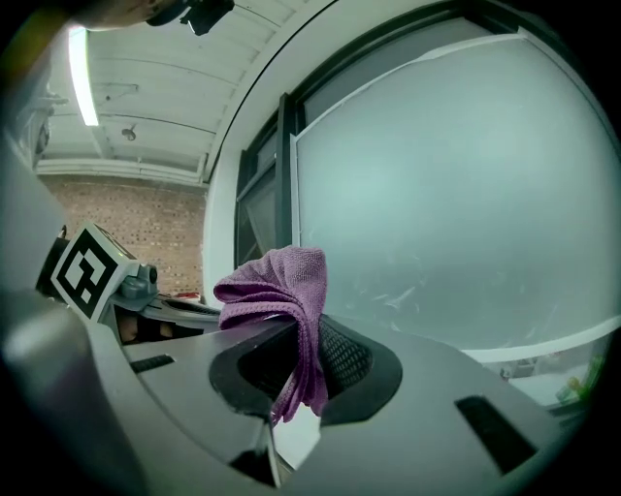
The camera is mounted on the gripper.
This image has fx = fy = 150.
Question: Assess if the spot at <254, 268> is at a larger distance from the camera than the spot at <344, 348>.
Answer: Yes.

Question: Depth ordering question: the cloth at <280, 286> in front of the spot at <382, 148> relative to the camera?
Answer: Yes.

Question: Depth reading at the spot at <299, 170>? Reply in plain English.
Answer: Along the camera's viewing axis, the spot at <299, 170> is 86cm out.

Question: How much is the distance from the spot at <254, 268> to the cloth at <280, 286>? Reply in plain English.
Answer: The distance separating the spot at <254, 268> and the cloth at <280, 286> is roughly 3cm.

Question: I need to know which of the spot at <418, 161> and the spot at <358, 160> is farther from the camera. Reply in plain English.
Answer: Of the spot at <418, 161> and the spot at <358, 160>, the one farther from the camera is the spot at <358, 160>.

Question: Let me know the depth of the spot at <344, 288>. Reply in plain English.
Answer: The spot at <344, 288> sits 60cm from the camera.

